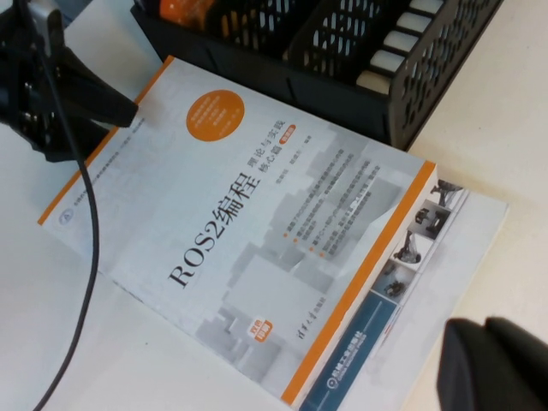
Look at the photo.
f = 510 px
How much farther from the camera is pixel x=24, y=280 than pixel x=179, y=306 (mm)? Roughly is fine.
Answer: 95 millimetres
